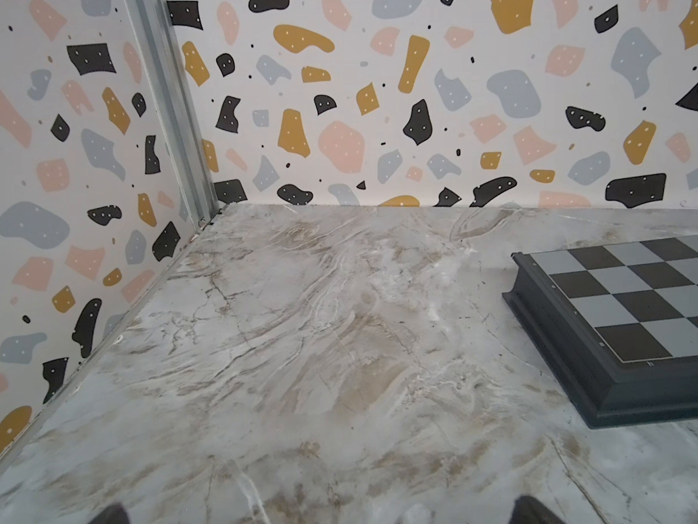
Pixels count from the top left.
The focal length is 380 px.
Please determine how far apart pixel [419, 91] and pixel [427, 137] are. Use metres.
That's roughly 0.048 metres.

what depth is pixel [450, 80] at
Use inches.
Estimated at 17.3 inches.

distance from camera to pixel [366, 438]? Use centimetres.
Maybe 22.4 centimetres.

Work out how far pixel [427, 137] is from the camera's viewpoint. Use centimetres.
It's roughly 47.2 centimetres from the lens.

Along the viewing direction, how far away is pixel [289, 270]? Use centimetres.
Approximately 37.4 centimetres.

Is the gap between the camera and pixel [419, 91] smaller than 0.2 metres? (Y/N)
N

